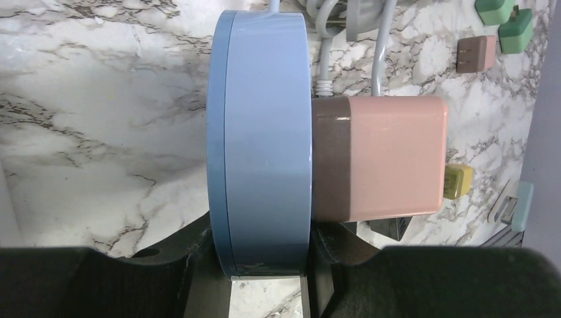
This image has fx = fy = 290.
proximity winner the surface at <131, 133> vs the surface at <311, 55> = the surface at <131, 133>
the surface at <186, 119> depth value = 18.4 centimeters
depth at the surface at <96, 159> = 16.0 centimeters
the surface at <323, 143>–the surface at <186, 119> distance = 12.7 centimeters
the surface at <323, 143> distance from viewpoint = 8.4 centimeters
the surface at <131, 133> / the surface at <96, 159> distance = 2.3 centimeters
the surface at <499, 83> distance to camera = 44.6 centimeters
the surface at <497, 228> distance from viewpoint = 57.8 centimeters
